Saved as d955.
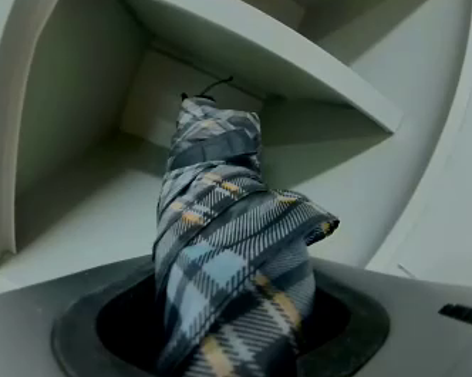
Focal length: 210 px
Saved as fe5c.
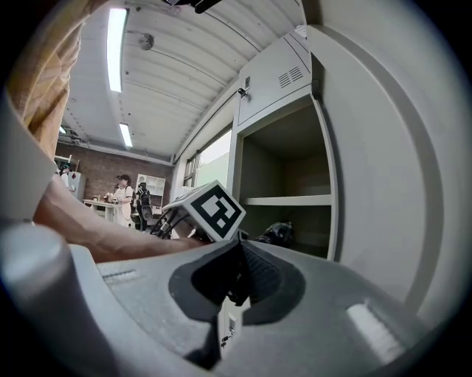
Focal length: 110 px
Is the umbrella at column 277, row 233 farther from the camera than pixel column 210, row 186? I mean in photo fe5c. Yes
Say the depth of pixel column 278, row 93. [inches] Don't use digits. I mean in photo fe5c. Ten inches
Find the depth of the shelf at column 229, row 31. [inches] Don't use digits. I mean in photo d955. Four inches
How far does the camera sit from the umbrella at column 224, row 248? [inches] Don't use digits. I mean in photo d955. Three inches
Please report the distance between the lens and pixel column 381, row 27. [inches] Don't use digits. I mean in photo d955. Eight inches
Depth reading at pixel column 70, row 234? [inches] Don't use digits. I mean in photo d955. Six inches
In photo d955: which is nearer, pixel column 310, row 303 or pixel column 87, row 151 Pixel column 310, row 303
